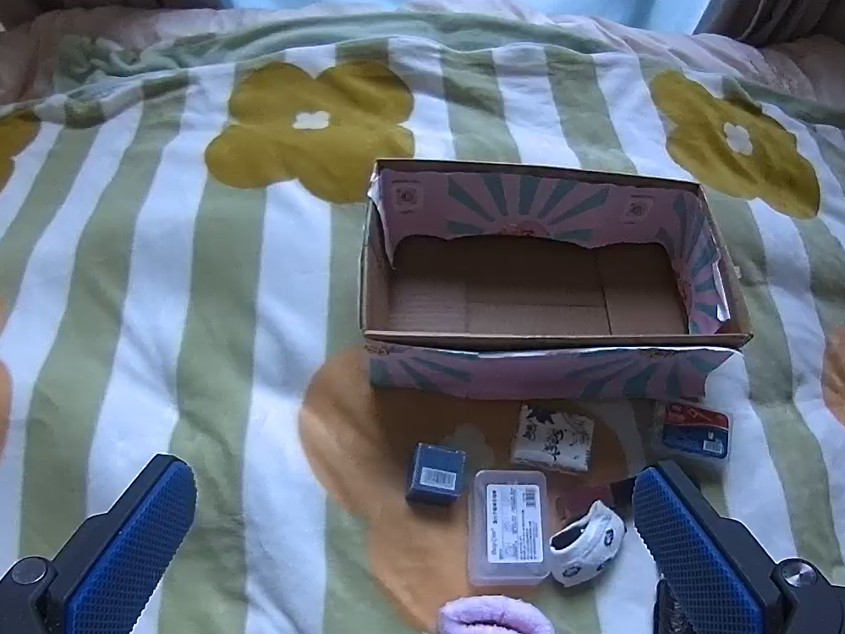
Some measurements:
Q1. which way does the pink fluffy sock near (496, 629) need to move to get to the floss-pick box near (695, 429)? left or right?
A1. Right

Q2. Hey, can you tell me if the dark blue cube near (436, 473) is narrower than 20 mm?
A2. No

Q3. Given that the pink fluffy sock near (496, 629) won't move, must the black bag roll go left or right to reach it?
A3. Left

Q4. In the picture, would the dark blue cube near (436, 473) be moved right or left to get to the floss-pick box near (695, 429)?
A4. Right

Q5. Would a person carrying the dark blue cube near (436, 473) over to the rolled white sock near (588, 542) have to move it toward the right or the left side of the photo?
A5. Right

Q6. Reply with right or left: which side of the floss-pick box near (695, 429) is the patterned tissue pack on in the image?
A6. Left

